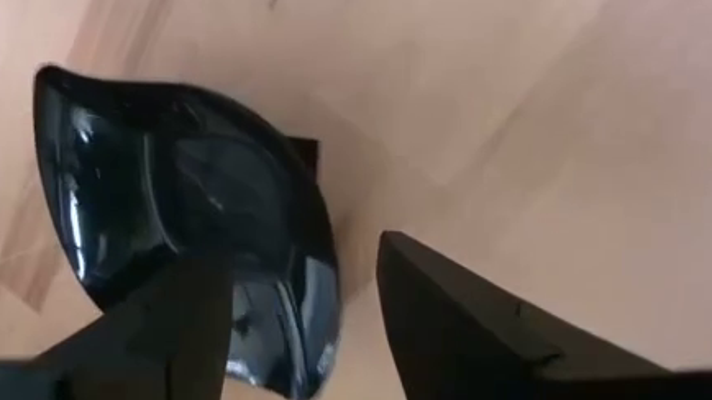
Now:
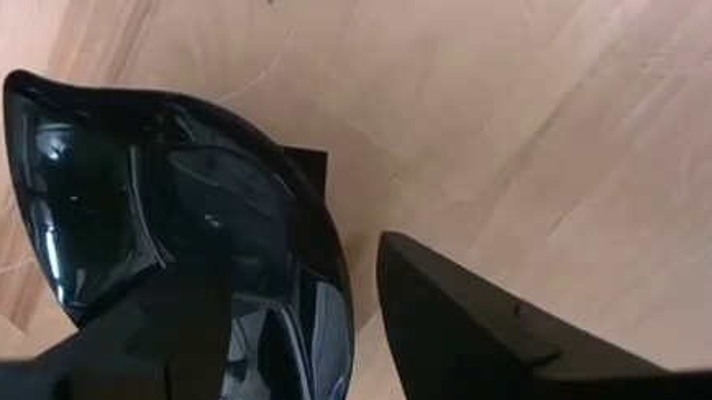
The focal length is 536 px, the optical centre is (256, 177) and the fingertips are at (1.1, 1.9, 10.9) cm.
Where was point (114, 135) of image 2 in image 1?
[131, 124]
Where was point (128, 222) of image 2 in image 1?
[141, 203]
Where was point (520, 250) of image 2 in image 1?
[491, 227]
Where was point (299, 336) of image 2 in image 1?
[293, 306]
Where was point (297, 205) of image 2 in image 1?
[293, 189]
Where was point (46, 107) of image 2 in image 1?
[73, 98]
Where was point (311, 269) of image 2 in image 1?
[301, 247]
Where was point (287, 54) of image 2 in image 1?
[287, 52]
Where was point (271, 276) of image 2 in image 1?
[267, 252]
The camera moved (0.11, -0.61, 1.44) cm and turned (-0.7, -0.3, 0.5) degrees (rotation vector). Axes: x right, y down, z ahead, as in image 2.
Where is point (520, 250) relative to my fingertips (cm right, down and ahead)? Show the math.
Same point in image 1: (491, 227)
Lens distortion: small
Without the rotation = (491, 227) rotated by (0.7, 0.3, -0.5) degrees = (495, 218)
Disparity in y = 218 − 250 = -32 px
Pixels from centre = 218 − 177 = 41 px
Depth = (focal length × move down − pixels from centre × move ahead) / disparity = (536 × (-0.61) − 41 × 1.44) / (-32) = (-326.96 − 59.04) / (-32) = -386 / (-32) = 12.1 cm
Right of the camera = (x − centre x) × depth / focal length = (520 − 256) × 12.1 / 536 = 6.0 cm
Down from the camera = (y − centre y) × depth / focal length = (250 − 177) × 12.1 / 536 = 1.6 cm
From the fingertips = (right, down, depth) − fingertips = (6.0, 1.6, 12.1) − (1.1, 1.9, 10.9) = (4.9, -0.3, 1.2) cm
Would closing now pinch that exact spot? maybe
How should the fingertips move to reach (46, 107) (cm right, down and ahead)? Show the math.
Same point in image 1: (73, 98)
Lens distortion: small
Without the rotation = (73, 98) rotated by (0.7, 0.3, -0.5) degrees = (75, 93)
Disparity in x = 75 − 46 = 29 px
Pixels from centre = 75 − 256 = -181 px
Depth = (focal length × move right − pixels from centre × move ahead) / disparity = (536 × 0.11 − (-181) × 1.44) / 29 = (58.96 − (-260.64)) / 29 = 319.6 / 29 = 11.0 cm
Right of the camera = (x − centre x) × depth / focal length = (46 − 256) × 11.0 / 536 = -4.3 cm
Down from the camera = (y − centre y) × depth / focal length = (107 − 177) × 11.0 / 536 = -1.4 cm
From the fingertips = (right, down, depth) − fingertips = (-4.3, -1.4, 11.0) − (1.1, 1.9, 10.9) = (-5.4, -3.3, 0.1) cm
Would closing now pinch that exact spot? no
